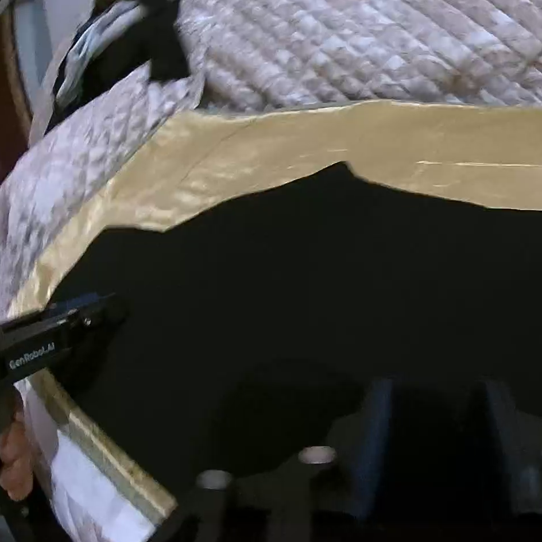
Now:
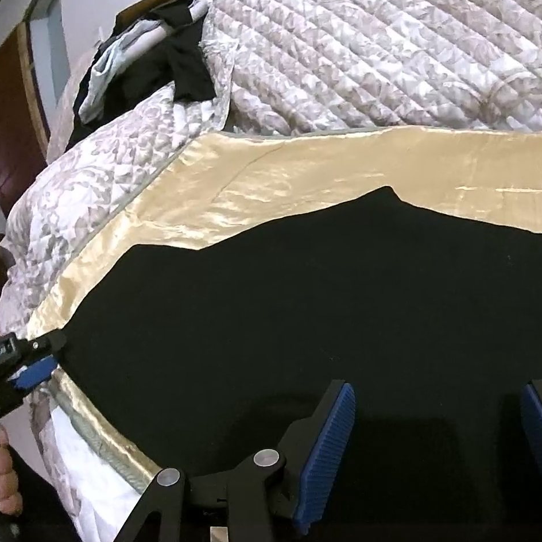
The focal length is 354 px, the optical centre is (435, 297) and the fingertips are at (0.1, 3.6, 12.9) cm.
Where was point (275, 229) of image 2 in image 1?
[235, 207]
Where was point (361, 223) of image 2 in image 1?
[317, 200]
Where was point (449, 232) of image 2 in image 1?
[404, 208]
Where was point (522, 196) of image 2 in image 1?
[484, 171]
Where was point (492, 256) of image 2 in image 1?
[447, 233]
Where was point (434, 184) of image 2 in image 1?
[396, 158]
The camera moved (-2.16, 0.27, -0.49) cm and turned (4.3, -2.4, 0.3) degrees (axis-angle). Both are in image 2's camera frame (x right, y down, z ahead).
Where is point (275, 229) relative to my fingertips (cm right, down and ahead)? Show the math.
In image 1: (235, 207)
Lens distortion: too large to triangulate
Depth by eye ~ 24.3 cm
Right of the camera ~ -12.0 cm
Down from the camera ~ -5.1 cm
Offset = (right, down, depth) - fingertips = (-12.0, -5.1, 24.3) - (0.1, 3.6, 12.9) = (-12.1, -8.7, 11.4) cm
Would closing now pinch that exact spot? no
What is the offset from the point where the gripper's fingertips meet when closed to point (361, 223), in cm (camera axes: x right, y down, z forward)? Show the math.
In image 1: (317, 200)
Lens distortion: too large to triangulate
Depth by eye ~ 23.1 cm
Right of the camera ~ -5.0 cm
Down from the camera ~ -5.0 cm
Offset = (right, down, depth) - fingertips = (-5.0, -5.0, 23.1) - (0.1, 3.6, 12.9) = (-5.1, -8.6, 10.2) cm
Would closing now pinch that exact spot? no
